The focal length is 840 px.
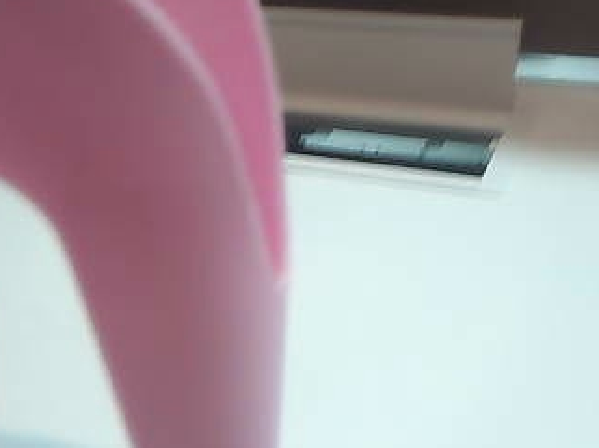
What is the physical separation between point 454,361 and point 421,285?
0.179 ft

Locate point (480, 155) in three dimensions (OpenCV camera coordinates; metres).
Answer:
(0.106, -0.040, 0.496)

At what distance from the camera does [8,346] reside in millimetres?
368

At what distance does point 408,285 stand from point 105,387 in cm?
14.3

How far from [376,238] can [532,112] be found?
0.18 metres

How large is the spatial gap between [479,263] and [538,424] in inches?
4.24

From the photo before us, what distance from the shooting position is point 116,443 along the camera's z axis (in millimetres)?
313

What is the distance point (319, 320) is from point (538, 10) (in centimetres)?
28.5

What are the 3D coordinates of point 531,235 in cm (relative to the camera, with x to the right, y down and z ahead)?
(11.4, 0.6, 41.9)

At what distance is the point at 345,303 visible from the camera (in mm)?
380

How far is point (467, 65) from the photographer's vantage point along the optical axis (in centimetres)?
54.2

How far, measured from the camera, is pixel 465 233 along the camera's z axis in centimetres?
42.3

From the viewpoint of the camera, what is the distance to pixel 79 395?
337 millimetres

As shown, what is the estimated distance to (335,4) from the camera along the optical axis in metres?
0.58

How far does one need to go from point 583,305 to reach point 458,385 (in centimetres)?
7.7

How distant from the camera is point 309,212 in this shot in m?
0.45

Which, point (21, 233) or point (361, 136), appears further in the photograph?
point (361, 136)

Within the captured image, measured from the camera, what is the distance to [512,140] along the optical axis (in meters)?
0.51

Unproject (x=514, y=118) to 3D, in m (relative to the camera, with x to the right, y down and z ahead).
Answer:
(0.135, -0.067, 0.537)
